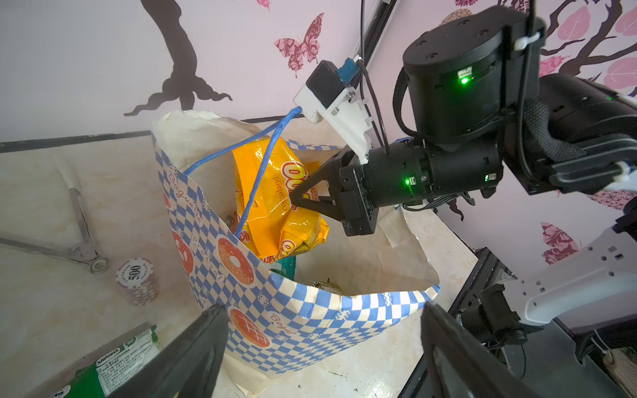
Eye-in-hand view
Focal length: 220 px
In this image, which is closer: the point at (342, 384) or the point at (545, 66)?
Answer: The point at (342, 384).
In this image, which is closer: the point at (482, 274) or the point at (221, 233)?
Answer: The point at (221, 233).
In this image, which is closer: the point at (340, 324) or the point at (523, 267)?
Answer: The point at (340, 324).
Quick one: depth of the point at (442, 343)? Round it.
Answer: 8 centimeters.
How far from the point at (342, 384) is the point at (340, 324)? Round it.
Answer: 26 centimeters.
